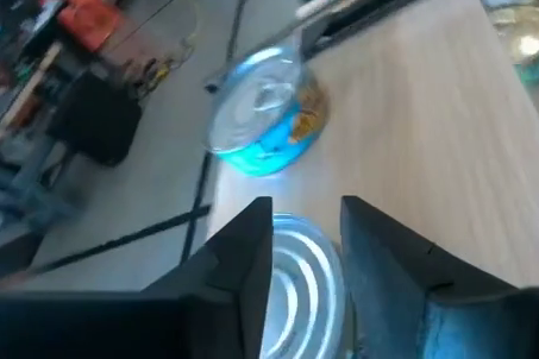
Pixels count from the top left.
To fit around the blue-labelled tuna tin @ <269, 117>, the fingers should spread 7.4 centimeters.
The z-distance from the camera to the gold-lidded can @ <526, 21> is 32.4 centimeters.
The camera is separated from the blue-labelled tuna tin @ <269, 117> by 22.1 centimeters.
